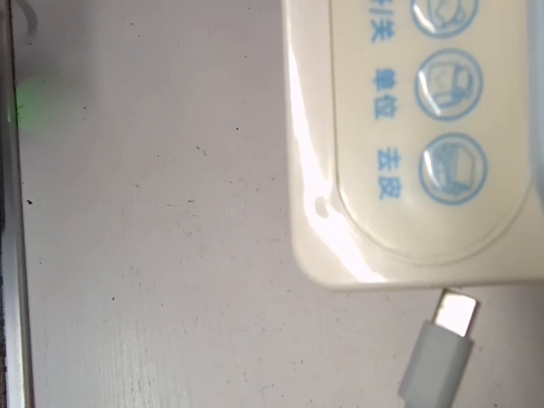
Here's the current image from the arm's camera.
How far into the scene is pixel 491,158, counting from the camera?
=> 2.9 inches
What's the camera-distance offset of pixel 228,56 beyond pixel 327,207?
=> 11.9 inches
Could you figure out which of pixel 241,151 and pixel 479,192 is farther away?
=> Pixel 241,151
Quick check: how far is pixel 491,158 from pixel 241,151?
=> 11.0 inches
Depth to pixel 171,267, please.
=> 12.2 inches
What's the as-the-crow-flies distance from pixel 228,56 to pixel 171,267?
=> 6.8 inches
